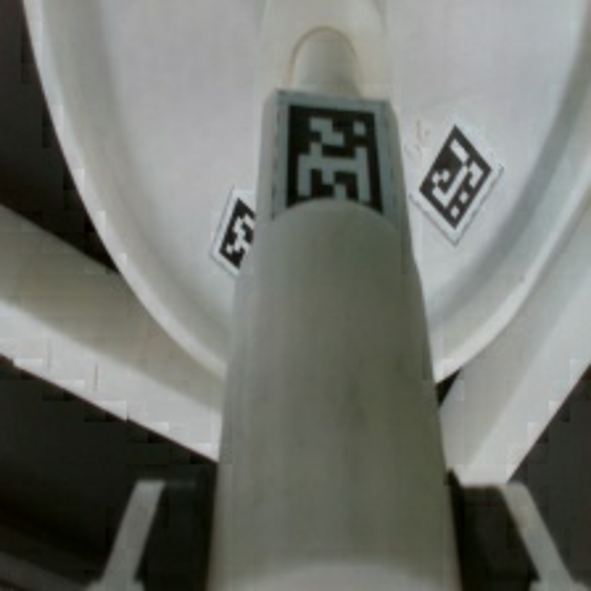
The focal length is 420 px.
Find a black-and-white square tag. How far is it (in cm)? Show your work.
Location: (465, 170)
Opposite edges: (430, 167), (484, 199)
Span in the image = √((484 - 430)² + (199 - 167)²) = 63 px
Real span ≈ 2.4 cm
Depth = focal length · real span / span in the image = 420 · 2.4 / 63 = 16.0 cm
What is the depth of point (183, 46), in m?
0.15
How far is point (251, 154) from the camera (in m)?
0.17
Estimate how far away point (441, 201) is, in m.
0.17
